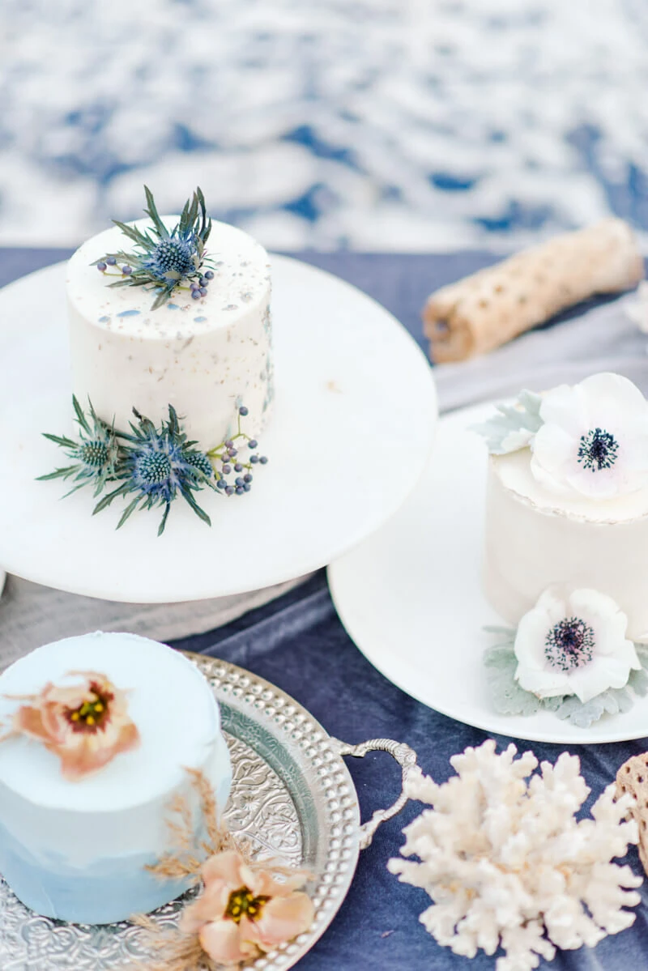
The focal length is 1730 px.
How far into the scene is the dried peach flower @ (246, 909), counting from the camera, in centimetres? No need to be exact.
In camera coordinates, the dried peach flower @ (246, 909) has a depth of 82 centimeters.

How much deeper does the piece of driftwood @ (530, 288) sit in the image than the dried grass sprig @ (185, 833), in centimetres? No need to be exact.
From the camera, the piece of driftwood @ (530, 288) is more distant than the dried grass sprig @ (185, 833) by 43 centimeters.

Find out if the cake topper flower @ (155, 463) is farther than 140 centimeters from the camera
No.

